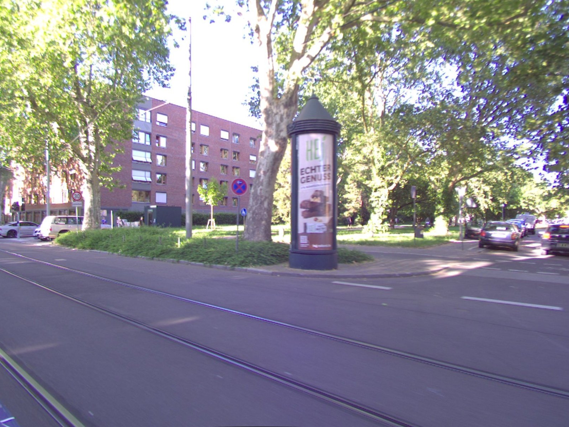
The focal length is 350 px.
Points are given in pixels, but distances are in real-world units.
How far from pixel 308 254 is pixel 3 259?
1190 centimetres

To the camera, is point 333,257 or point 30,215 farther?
point 30,215

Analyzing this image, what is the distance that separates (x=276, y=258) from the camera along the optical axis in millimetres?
12200

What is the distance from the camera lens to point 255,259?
11611 millimetres

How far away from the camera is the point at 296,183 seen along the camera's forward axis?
10.8 m

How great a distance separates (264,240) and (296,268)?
118 inches

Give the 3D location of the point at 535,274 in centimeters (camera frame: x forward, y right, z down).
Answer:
(1032, 689, 164)

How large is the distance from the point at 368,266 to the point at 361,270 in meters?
0.74

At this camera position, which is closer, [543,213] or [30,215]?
[30,215]

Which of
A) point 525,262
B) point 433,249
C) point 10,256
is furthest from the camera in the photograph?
point 433,249

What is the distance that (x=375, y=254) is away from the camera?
15.1 metres

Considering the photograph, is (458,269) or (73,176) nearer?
(458,269)

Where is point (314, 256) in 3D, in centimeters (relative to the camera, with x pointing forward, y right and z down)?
(1043, 86, 121)

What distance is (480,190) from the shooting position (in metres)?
72.0

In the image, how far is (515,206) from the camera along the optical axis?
3015 inches

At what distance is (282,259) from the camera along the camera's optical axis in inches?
485

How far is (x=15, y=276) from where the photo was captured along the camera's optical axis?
910 centimetres

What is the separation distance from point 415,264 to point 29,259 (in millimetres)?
14461

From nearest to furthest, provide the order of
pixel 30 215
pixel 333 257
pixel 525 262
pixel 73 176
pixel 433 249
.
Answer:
pixel 333 257 < pixel 525 262 < pixel 433 249 < pixel 73 176 < pixel 30 215

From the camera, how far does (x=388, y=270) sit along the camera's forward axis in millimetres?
10816

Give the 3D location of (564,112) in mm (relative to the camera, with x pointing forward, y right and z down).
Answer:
(17626, 13096, -4602)

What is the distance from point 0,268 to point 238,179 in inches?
324

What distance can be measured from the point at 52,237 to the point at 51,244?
183 cm
